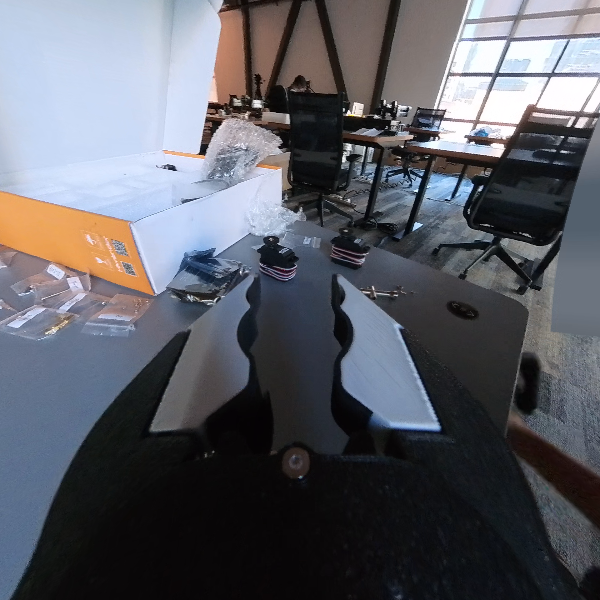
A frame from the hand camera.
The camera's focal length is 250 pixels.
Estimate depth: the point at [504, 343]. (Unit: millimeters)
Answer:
Somewhere near 262 mm.
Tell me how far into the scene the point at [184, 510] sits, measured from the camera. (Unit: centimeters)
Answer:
Maybe 4 cm.
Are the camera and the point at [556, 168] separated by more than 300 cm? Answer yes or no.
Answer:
No.
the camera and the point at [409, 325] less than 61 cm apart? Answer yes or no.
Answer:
Yes.
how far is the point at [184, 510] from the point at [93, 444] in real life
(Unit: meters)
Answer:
I get 0.03 m.
